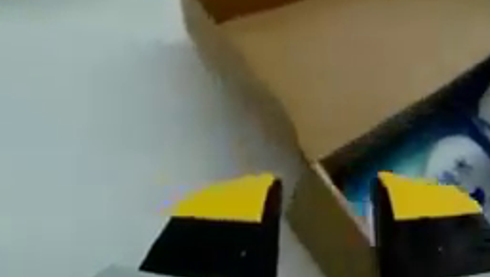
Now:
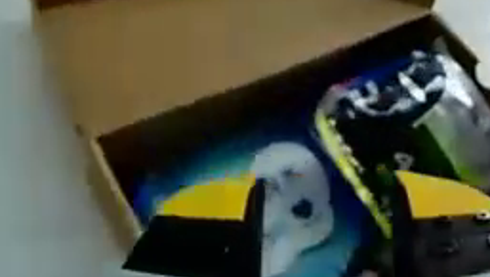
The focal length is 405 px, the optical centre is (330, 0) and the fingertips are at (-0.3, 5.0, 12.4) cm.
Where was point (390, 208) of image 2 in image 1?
out of view
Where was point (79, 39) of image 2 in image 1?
[266, 54]
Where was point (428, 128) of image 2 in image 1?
out of view
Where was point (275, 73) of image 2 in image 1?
[461, 74]
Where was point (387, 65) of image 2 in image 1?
out of view
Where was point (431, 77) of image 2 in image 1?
out of view
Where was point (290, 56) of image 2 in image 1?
[468, 53]
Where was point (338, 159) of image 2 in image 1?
out of view
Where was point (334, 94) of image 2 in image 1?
out of view
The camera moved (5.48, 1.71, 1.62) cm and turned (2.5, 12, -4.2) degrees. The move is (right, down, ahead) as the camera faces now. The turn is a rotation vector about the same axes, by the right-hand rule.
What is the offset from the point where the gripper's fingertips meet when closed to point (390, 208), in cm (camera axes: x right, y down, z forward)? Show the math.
In image 1: out of view, so can't triangulate
Depth by eye: about 20.9 cm
Right of the camera: about 3.4 cm
Down from the camera: about 11.9 cm
Offset = (right, down, depth) - fingertips = (3.4, 11.9, 20.9) - (-0.3, 5.0, 12.4) = (3.7, 6.9, 8.5) cm
Between the fingers? no
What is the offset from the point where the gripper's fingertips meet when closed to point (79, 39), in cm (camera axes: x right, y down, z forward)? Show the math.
In image 1: (266, 54)
Lens distortion: too large to triangulate
Depth by eye: about 21.9 cm
Right of the camera: about -15.8 cm
Down from the camera: about 2.4 cm
Offset = (right, down, depth) - fingertips = (-15.8, 2.4, 21.9) - (-0.3, 5.0, 12.4) = (-15.5, -2.6, 9.5) cm
Between the fingers? no
